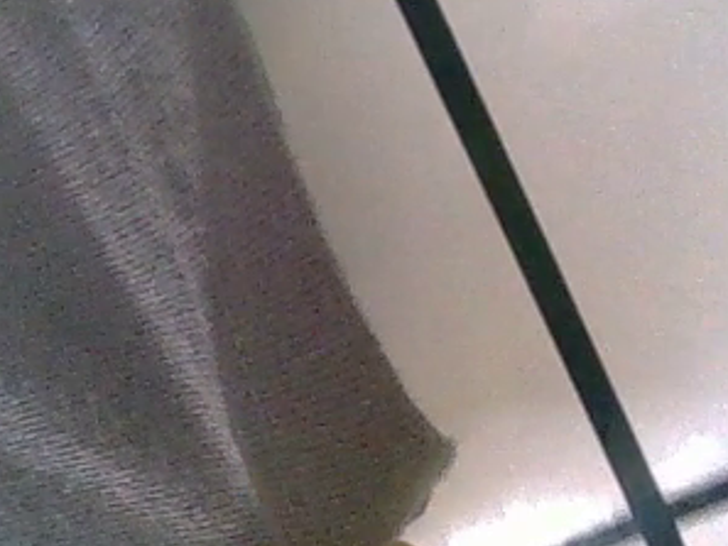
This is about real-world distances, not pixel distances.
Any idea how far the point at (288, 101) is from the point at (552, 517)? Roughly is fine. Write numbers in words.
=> six centimetres
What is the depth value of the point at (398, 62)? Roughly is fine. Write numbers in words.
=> ten centimetres
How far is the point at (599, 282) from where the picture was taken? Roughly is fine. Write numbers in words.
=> eleven centimetres
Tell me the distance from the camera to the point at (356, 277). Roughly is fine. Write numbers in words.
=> eleven centimetres
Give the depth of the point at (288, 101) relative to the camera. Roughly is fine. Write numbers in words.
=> ten centimetres
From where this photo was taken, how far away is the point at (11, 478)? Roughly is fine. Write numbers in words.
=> eleven centimetres
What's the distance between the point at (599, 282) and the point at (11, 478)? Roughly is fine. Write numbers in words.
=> seven centimetres
